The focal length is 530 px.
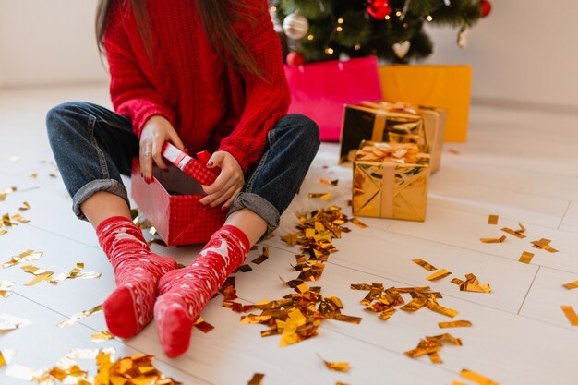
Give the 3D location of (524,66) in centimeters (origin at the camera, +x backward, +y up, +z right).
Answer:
(-217, 52, 96)

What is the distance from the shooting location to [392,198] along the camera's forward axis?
1121 mm

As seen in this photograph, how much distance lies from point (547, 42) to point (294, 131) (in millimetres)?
1571

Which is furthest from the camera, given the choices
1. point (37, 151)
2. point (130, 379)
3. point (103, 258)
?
point (37, 151)

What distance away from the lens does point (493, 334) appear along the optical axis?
760 mm

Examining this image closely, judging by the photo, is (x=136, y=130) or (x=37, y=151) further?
(x=37, y=151)

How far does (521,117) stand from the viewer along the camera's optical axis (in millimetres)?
2059

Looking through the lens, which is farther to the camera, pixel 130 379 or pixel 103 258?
pixel 103 258

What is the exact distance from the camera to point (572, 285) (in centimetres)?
89

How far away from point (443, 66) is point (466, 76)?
9cm

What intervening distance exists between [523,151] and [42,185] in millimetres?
1369

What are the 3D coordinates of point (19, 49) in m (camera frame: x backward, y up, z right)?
(-2.43, 0.65, -1.23)

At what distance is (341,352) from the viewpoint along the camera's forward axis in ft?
2.37

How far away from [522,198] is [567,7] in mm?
1173

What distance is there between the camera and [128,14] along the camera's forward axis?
1.07 m

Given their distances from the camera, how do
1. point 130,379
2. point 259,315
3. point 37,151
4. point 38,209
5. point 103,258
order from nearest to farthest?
1. point 130,379
2. point 259,315
3. point 103,258
4. point 38,209
5. point 37,151

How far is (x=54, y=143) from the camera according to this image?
0.96 meters

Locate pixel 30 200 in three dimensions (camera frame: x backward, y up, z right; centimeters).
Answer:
(-123, -2, -60)

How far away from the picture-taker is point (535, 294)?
86cm

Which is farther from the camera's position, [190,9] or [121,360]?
[190,9]

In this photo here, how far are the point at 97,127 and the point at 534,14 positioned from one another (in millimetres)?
1809

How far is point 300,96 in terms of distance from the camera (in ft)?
5.44

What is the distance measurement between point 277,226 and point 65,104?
471 mm
